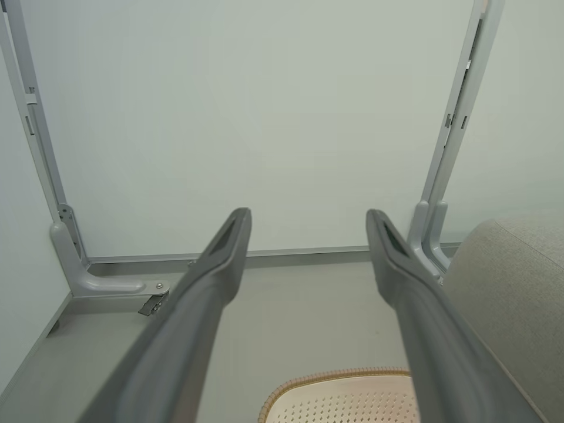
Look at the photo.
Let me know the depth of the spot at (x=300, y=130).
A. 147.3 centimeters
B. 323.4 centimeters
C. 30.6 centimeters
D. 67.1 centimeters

D

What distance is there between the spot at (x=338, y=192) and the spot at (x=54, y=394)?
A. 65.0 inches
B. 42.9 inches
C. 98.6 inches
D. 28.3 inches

D

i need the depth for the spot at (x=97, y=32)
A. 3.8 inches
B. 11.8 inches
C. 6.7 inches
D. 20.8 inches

D

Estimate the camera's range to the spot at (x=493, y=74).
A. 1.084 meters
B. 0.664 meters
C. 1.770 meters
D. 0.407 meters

B

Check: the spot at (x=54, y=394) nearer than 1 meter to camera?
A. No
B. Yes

B

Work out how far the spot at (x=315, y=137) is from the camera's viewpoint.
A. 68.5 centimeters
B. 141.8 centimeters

A

